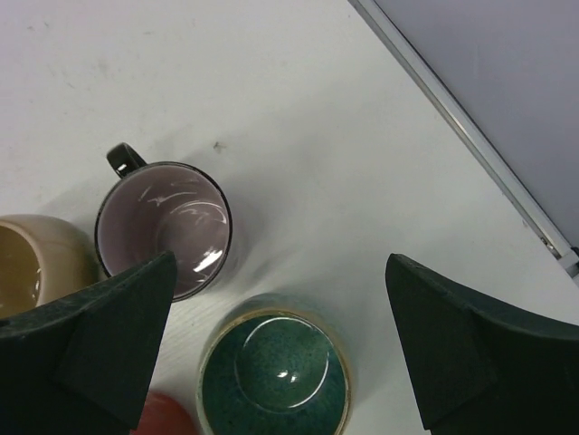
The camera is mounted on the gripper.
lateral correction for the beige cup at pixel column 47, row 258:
Left.
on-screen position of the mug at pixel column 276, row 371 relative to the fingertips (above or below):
Below.
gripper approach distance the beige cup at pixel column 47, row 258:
4.0 cm.
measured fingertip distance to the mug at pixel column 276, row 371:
16.3 cm.
